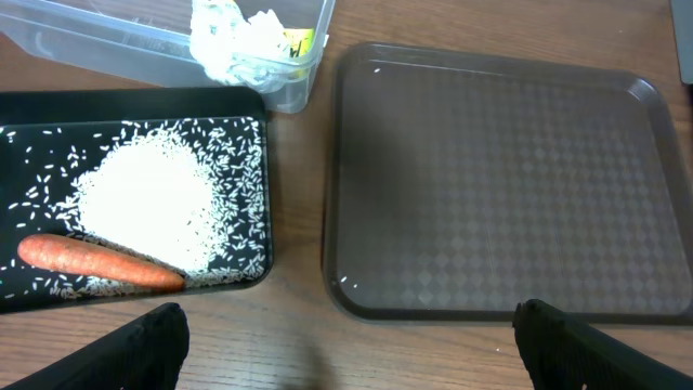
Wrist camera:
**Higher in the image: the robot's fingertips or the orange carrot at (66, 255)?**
The orange carrot at (66, 255)

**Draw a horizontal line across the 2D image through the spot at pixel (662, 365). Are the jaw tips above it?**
Yes

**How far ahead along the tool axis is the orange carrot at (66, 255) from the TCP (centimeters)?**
16.3 cm

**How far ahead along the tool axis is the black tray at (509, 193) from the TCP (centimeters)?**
26.7 cm

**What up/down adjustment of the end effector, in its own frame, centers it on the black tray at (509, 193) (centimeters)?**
9.0 cm down

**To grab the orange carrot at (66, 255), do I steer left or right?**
Left

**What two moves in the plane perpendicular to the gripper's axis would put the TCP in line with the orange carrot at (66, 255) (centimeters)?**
23.1 cm left, then 9.7 cm down

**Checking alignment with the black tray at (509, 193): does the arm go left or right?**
Right

